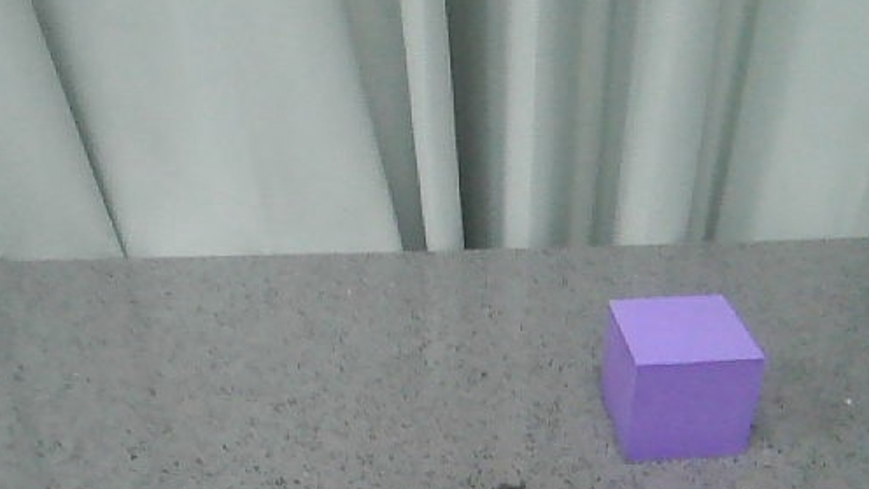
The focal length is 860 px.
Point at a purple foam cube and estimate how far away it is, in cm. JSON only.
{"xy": [684, 361], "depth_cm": 39.7}
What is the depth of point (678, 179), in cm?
61.6
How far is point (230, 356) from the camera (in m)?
0.51
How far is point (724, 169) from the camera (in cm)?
64.3
